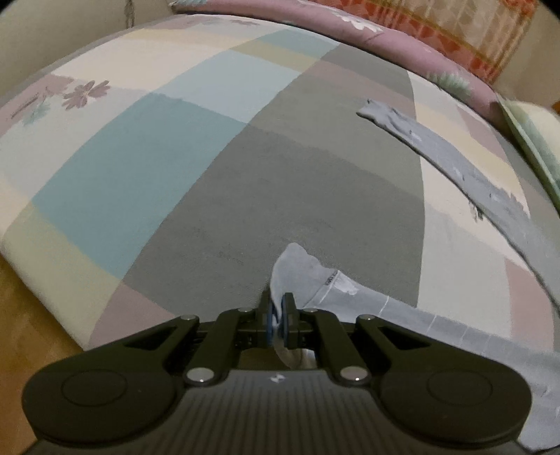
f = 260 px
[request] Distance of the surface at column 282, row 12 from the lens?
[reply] Around 65.9 centimeters.
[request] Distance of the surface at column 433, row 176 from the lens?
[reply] Around 32.2 centimeters.
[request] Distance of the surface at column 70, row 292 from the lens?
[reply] Around 15.9 centimeters.
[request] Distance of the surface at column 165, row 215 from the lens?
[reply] Around 21.4 centimeters.
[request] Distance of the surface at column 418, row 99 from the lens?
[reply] Around 49.8 centimeters.
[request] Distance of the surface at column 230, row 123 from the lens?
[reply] Around 29.7 centimeters.
